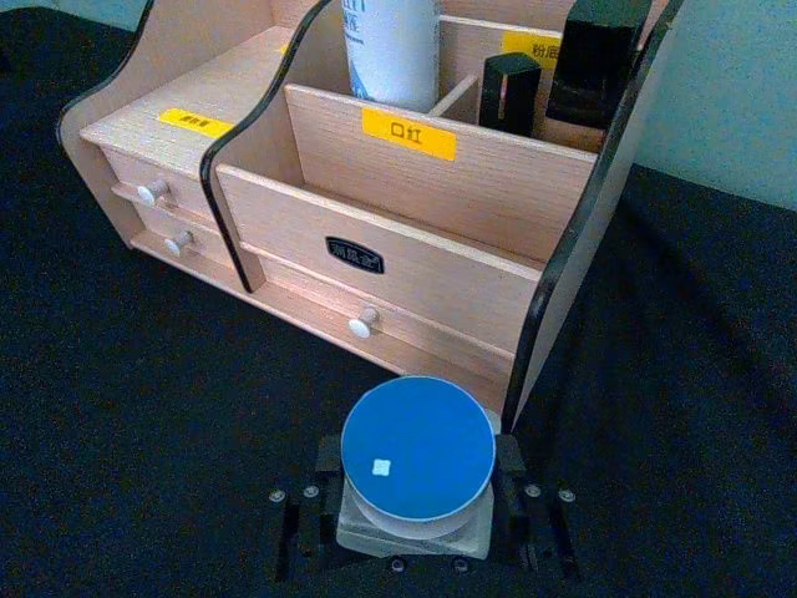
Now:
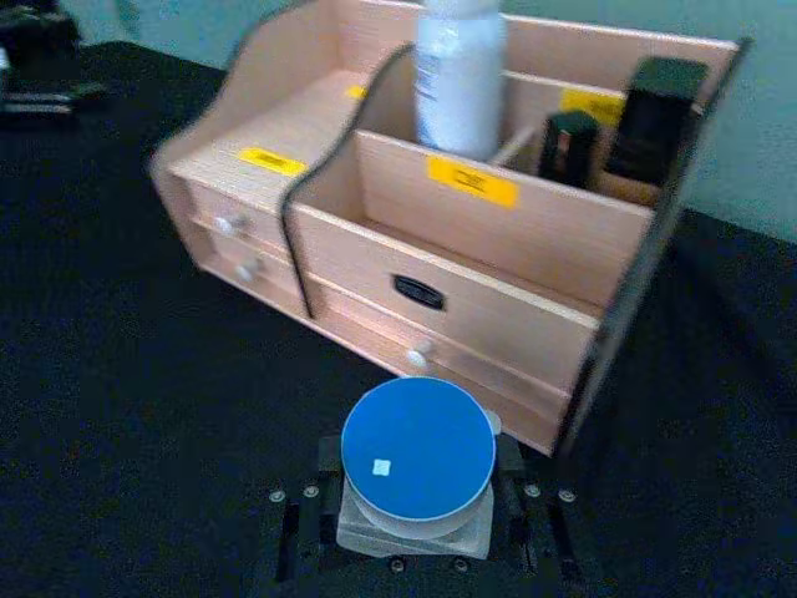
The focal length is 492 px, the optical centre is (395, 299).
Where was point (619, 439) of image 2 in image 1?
[572, 399]
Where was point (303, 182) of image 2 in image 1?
[228, 142]
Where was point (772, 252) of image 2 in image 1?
[719, 203]
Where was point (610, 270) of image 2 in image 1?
[555, 222]
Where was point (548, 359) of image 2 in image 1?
[494, 319]
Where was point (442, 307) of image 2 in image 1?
[384, 270]
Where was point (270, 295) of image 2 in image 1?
[204, 270]
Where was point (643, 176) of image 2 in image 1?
[586, 120]
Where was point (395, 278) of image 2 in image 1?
[333, 242]
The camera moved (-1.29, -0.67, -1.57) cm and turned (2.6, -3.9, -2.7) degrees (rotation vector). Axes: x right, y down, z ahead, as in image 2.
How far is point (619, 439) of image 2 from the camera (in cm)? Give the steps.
Match in image 1: (572, 399)
Lens distortion: small
Corrected for the turn = (572, 399) rotated by (-2.6, 3.9, 2.7) degrees = (607, 435)
Parallax in x = 607 - 619 = -12 px
Pixels from centre = 607 - 395 = 212 px
Depth = (focal length * move right - pixels from centre * move ahead) / parallax = (492 * (-1.29) - 212 * (-1.57)) / (-12) = (-634.68 - (-332.84)) / (-12) = -301.84 / (-12) = 25.2 cm
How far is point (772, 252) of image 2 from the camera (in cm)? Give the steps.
Match in image 1: (719, 203)
Lens distortion: small
Corrected for the turn = (719, 203) rotated by (-2.6, 3.9, 2.7) degrees = (771, 239)
Parallax in y = 239 - 252 = -13 px
Pixels from centre = 239 - 299 = -60 px
Depth = (focal length * move down - pixels from centre * move ahead) / parallax = (492 * (-0.67) - (-60) * (-1.57)) / (-13) = (-329.64 - 94.2) / (-13) = -423.84 / (-13) = 32.6 cm
